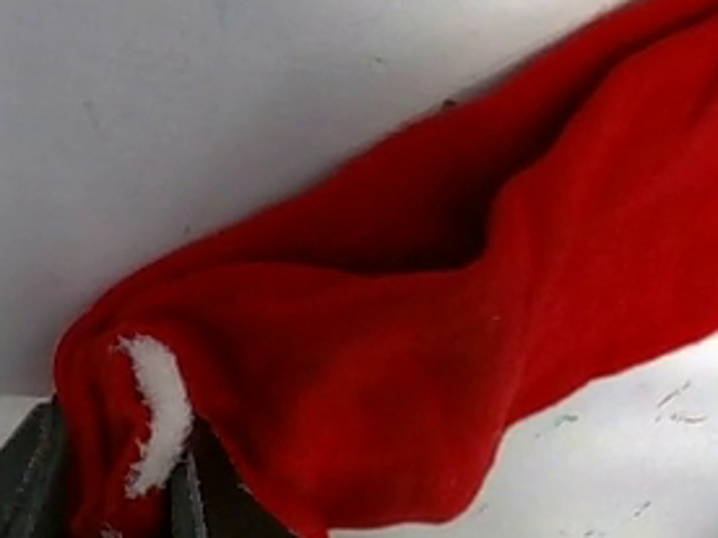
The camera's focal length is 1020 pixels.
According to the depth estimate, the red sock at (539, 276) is 0.162 metres from the camera.
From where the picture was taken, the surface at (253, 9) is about 0.125 metres away.
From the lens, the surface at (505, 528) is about 0.258 metres away.
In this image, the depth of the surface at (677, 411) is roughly 0.255 metres.
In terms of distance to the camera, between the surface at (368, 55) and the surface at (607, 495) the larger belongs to the surface at (607, 495).
